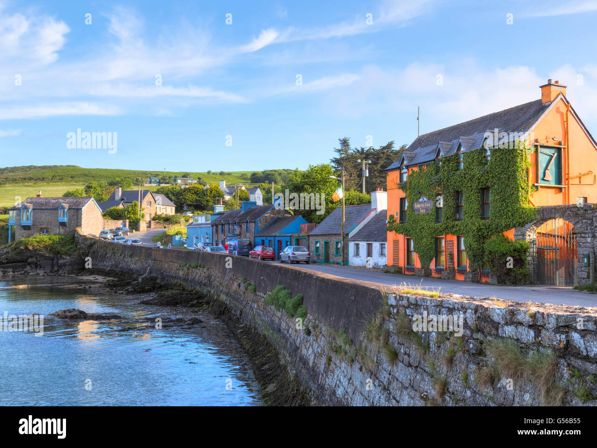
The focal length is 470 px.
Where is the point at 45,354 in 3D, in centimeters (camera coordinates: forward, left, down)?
(1776, 956, 495)

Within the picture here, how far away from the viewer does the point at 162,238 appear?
262 ft

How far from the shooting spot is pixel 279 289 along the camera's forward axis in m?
16.6

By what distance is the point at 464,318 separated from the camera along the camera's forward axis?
6139 millimetres

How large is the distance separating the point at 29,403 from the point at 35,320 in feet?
45.0

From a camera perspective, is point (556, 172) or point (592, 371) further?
point (556, 172)

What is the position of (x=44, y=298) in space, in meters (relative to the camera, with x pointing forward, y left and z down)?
(35.05, 18.98, 5.58)

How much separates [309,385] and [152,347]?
9883 millimetres

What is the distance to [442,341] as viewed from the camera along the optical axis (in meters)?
6.48

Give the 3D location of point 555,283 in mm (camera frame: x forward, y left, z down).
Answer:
(20659, -11321, 2635)

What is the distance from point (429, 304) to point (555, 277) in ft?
55.1

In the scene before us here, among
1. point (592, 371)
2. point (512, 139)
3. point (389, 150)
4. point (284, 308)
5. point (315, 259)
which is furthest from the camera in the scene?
point (389, 150)

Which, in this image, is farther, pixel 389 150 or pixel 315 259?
pixel 389 150

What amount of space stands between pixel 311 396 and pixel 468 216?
16879 millimetres

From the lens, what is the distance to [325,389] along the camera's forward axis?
33.1 feet

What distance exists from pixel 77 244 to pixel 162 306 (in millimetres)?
43071

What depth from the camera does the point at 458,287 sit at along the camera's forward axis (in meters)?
18.7

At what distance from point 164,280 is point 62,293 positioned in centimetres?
830

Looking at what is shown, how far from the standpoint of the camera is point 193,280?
3539cm

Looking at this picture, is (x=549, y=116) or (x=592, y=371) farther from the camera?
(x=549, y=116)

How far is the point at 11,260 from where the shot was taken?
2429 inches

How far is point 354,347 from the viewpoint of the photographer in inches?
361
